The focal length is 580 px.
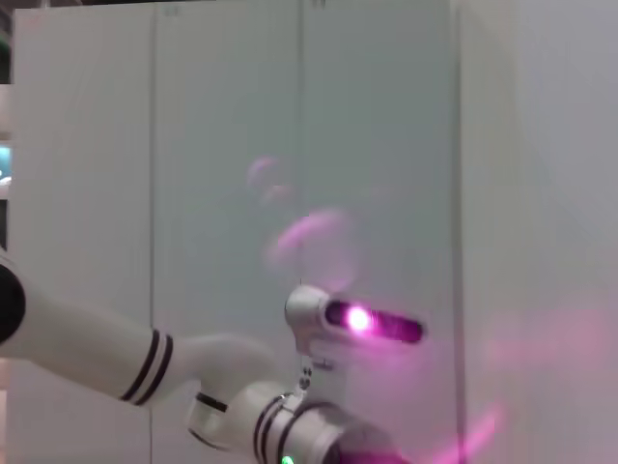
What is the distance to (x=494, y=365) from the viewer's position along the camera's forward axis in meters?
1.102

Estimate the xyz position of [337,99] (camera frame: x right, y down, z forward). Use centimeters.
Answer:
(5.1, -30.7, 132.9)

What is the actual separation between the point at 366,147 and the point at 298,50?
0.884ft

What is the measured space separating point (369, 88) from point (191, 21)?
438mm

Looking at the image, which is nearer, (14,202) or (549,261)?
(549,261)

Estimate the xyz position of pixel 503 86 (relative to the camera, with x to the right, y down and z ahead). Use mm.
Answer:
(336, -263, 1050)

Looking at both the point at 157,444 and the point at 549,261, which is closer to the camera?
the point at 549,261

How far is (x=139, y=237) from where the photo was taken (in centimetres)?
136.0

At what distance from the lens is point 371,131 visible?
1.323 metres

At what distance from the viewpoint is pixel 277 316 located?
1.336 meters

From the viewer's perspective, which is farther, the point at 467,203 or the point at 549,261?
the point at 467,203

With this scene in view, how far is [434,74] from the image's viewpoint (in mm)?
1313

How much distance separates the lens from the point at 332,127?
1329mm

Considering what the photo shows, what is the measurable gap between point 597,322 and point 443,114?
2.262ft

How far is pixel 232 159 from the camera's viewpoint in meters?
1.345

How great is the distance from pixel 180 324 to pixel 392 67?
0.760 meters

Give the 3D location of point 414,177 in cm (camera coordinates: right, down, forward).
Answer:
(22.4, -12.8, 131.5)

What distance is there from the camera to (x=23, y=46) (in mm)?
1377

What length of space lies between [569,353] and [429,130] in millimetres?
647

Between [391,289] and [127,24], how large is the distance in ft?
2.822

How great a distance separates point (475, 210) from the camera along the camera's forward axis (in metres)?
1.187
